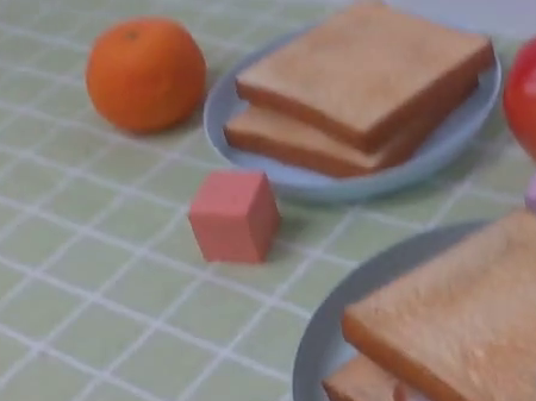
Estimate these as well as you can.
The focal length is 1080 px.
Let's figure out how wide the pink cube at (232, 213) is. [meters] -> roughly 0.051 m
